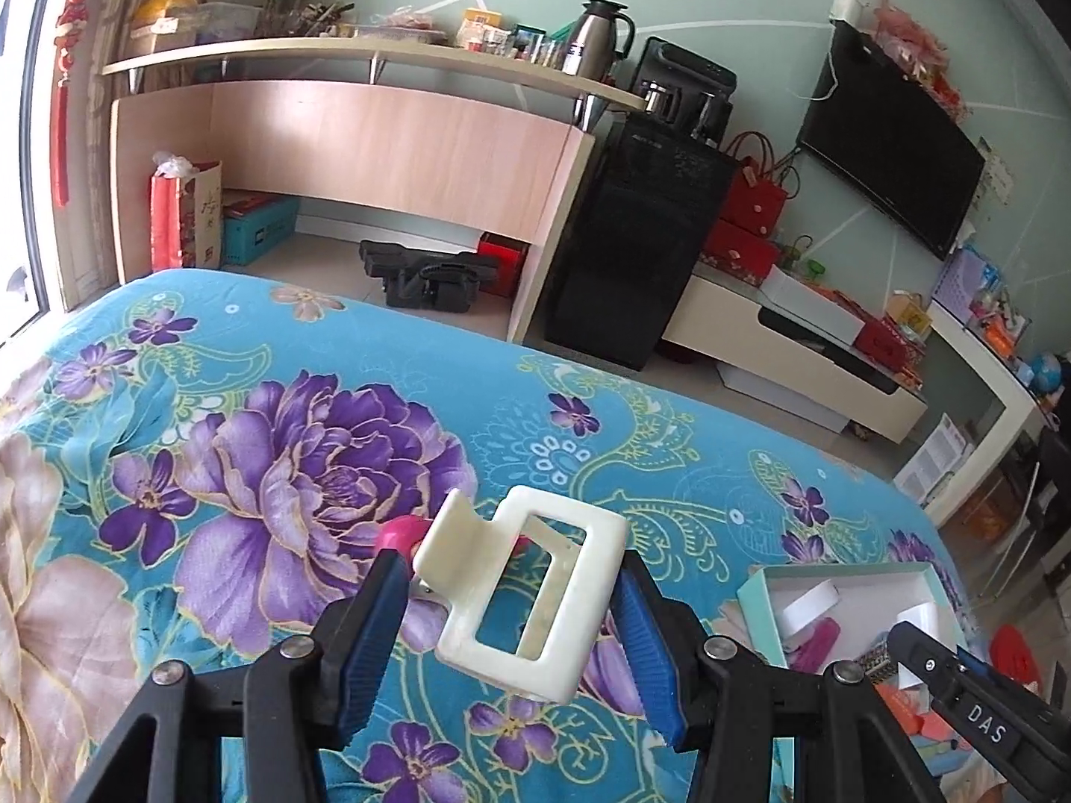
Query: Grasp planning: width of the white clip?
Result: 45 mm.
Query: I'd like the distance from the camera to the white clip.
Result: 109 mm.
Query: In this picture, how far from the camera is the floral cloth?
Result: 229 mm.
